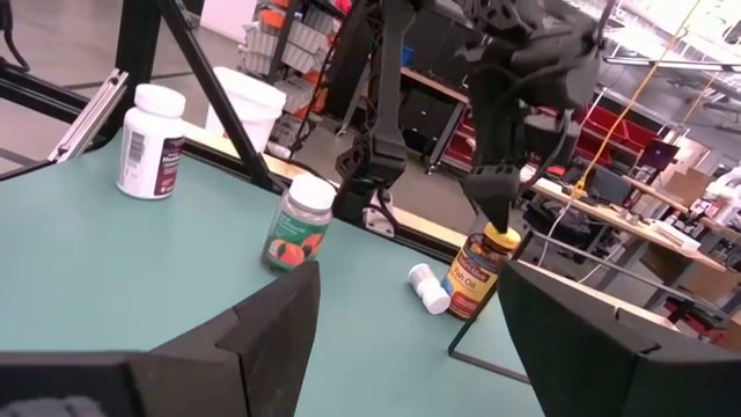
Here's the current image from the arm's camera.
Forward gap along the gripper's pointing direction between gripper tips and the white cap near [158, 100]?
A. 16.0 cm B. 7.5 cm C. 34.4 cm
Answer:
C
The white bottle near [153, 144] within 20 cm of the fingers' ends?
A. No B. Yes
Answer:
A
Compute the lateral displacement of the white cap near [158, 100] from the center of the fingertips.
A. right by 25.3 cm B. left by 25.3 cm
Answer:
B
